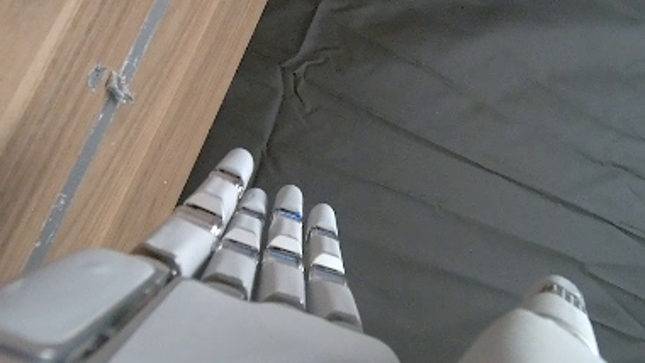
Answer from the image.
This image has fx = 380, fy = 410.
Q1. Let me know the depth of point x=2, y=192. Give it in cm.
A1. It's 20.7 centimeters away.

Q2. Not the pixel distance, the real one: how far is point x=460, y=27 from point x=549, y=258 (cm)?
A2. It's about 38.4 centimeters.

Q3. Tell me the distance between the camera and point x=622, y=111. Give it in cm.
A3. Somewhere near 67.0 centimeters.

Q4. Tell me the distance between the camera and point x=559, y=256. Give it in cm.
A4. Around 61.2 centimeters.

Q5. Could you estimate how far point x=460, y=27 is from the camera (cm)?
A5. About 64.1 centimeters.

